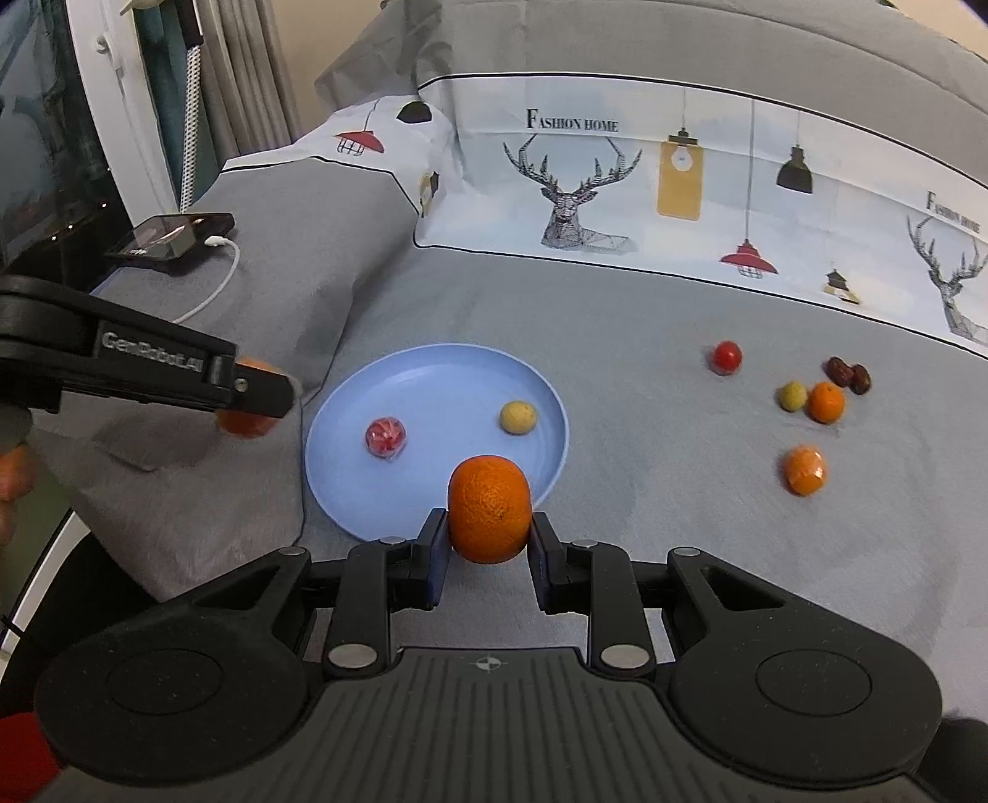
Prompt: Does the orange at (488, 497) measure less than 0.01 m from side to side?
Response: No.

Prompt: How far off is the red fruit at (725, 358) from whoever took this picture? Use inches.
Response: 15

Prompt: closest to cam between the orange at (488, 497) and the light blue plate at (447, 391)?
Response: orange

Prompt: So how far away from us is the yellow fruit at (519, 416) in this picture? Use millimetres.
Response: 352

